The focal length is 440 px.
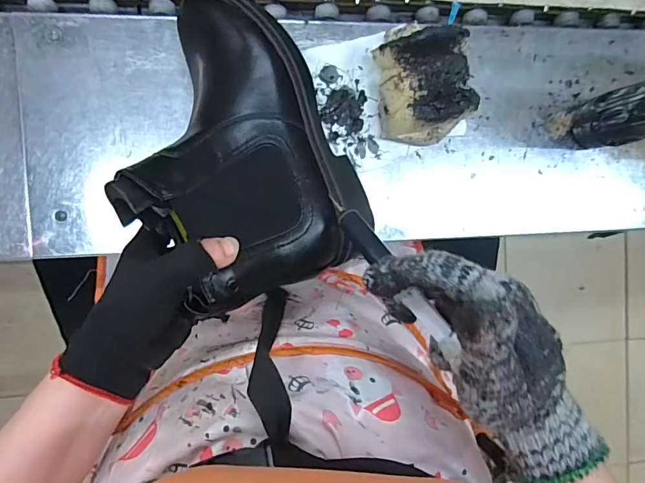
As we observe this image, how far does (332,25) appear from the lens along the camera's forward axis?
447 mm

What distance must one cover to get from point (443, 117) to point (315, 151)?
137mm

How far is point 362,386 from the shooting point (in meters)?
0.315

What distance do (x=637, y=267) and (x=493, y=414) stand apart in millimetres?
1375

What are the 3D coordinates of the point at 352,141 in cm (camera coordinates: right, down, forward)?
(3.1, -10.4, 45.5)

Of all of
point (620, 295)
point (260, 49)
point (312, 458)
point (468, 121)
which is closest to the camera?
point (312, 458)

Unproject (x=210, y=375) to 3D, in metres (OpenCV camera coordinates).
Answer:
(-0.083, 0.100, 0.325)

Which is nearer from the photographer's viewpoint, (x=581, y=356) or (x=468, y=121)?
(x=468, y=121)

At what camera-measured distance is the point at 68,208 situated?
0.423 meters

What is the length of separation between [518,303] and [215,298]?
0.618 feet

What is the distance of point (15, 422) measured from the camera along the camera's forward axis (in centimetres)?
25.9

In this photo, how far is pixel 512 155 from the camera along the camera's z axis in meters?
0.484

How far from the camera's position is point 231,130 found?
33.2cm

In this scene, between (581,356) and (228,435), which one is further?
(581,356)

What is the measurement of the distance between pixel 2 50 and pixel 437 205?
0.450 meters

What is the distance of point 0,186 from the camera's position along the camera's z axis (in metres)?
0.413

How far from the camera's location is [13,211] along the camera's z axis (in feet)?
1.364

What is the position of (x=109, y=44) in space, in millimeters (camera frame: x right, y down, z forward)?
(-204, -189, 418)

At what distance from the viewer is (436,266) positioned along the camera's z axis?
26.0 cm

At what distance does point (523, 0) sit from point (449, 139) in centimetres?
19.8

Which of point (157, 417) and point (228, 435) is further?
point (157, 417)

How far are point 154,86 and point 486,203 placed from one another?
366 mm

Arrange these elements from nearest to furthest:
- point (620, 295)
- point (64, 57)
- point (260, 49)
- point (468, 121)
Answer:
point (260, 49)
point (64, 57)
point (468, 121)
point (620, 295)
